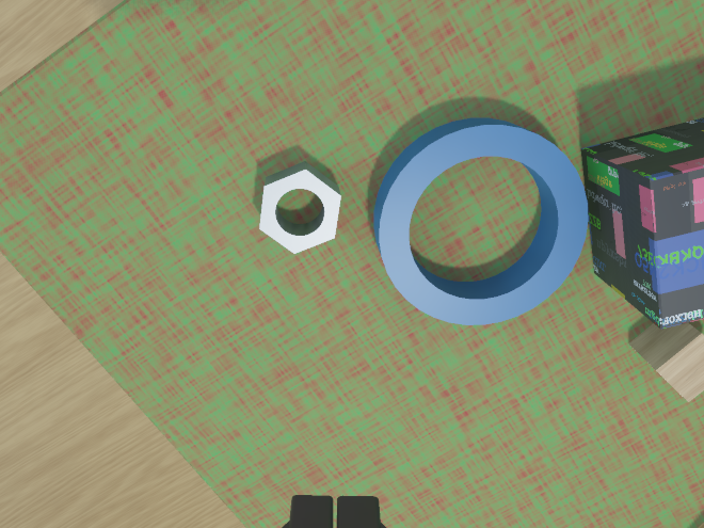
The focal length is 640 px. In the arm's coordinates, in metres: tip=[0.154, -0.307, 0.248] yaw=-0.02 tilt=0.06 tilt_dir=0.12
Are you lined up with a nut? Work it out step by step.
Nut: pixel (306, 230)
Where the gripper would land: (311, 204)
Error right in the picture ≈ -0.003 m
Error up in the picture ≈ -0.010 m
Picture right, in the arm's axes = (cos(yaw), sin(yaw)) = (cos(-0.02), sin(-0.02)) = (1.000, -0.020)
Picture up, in the arm's axes = (-sin(yaw), cos(yaw)) = (0.020, 1.000)
Move = error right · picture right + error up · picture up = -0.003 · (1.000, -0.020) + (-0.010) · (0.020, 1.000) = (-0.003, -0.010) m
Goal = tip + move = (0.154, -0.307) + (-0.003, -0.010) = (0.151, -0.317) m
Length of the move = √((-0.003)² + (-0.010)²) = 0.010 m
Lined up (within 0.02 m)? 0.010 < 0.02, so yes
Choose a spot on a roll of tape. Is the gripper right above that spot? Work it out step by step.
Roll of tape: pixel (536, 261)
Where the gripper would land: (311, 204)
Error right in the picture ≈ 0.119 m
Error up in the picture ≈ -0.029 m
Picture right, in the arm's axes = (cos(yaw), sin(yaw)) = (cos(-0.02), sin(-0.02)) = (1.000, -0.020)
Picture up, in the arm's axes = (-sin(yaw), cos(yaw)) = (0.020, 1.000)
Move = error right · picture right + error up · picture up = 0.119 · (1.000, -0.020) + (-0.029) · (0.020, 1.000) = (0.118, -0.031) m
Goal = tip + move = (0.154, -0.307) + (0.118, -0.031) = (0.272, -0.338) m
Length of the move = √(0.118² + (-0.031)²) = 0.122 m
Lined up (within 0.02 m)? 0.122 ≥ 0.02, so no
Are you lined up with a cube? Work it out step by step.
Cube: pixel (674, 356)
Where the gripper would land: (311, 204)
Error right in the picture ≈ 0.195 m
Error up in the picture ≈ -0.078 m
Picture right, in the arm's axes = (cos(yaw), sin(yaw)) = (cos(-0.02), sin(-0.02)) = (1.000, -0.020)
Picture up, in the arm's axes = (-sin(yaw), cos(yaw)) = (0.020, 1.000)
Move = error right · picture right + error up · picture up = 0.195 · (1.000, -0.020) + (-0.078) · (0.020, 1.000) = (0.193, -0.082) m
Goal = tip + move = (0.154, -0.307) + (0.193, -0.082) = (0.347, -0.389) m
Length of the move = √(0.193² + (-0.082)²) = 0.210 m
Lined up (within 0.02 m)? 0.210 ≥ 0.02, so no
